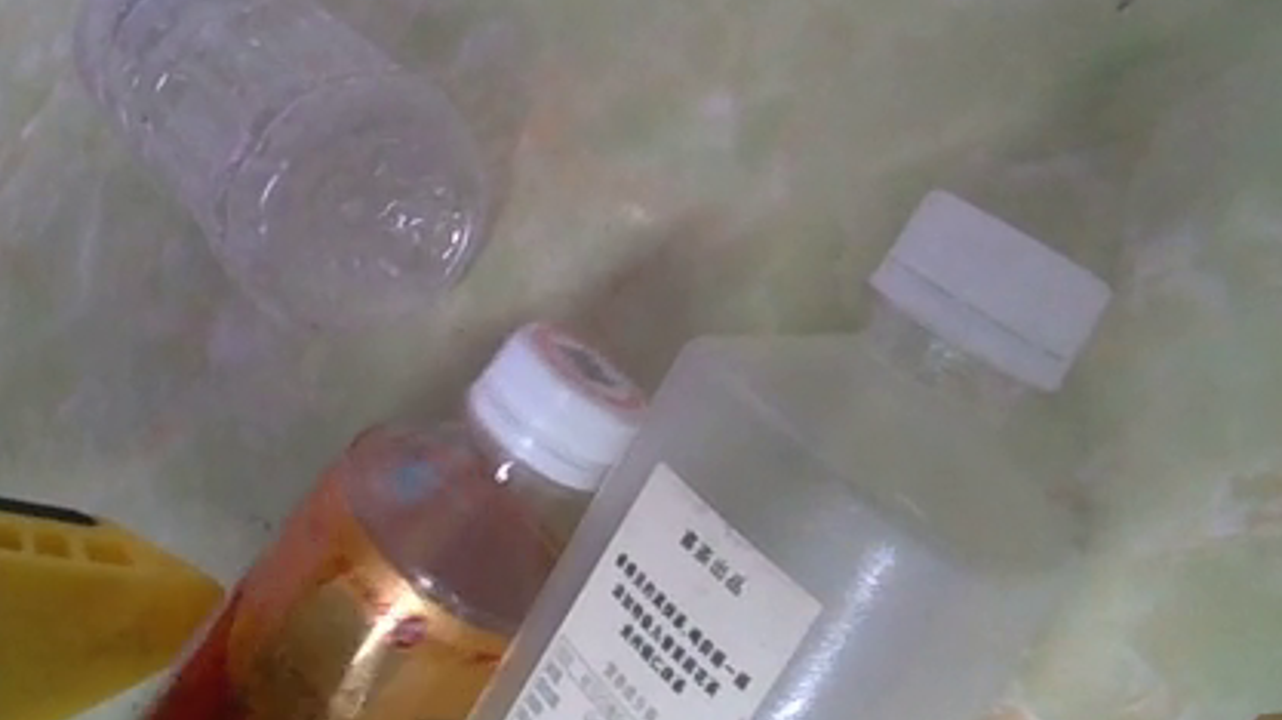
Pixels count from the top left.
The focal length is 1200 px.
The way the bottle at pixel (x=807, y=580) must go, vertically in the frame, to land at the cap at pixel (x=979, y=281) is up.
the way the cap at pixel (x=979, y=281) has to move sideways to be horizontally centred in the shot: left.
